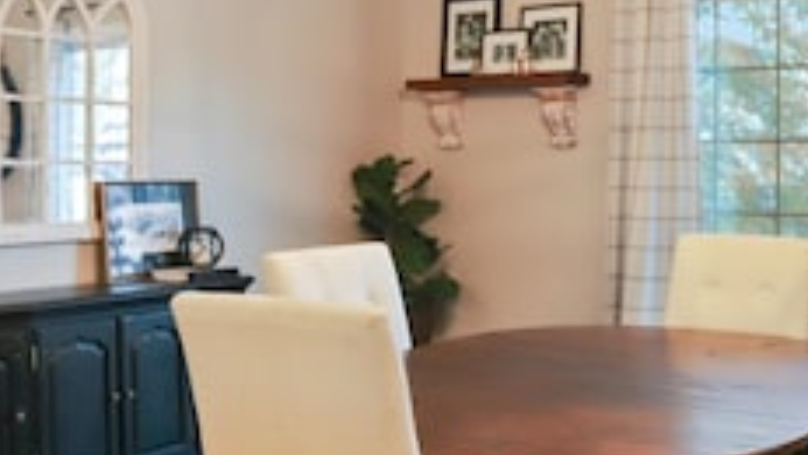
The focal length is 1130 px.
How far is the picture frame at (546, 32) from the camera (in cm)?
518.6
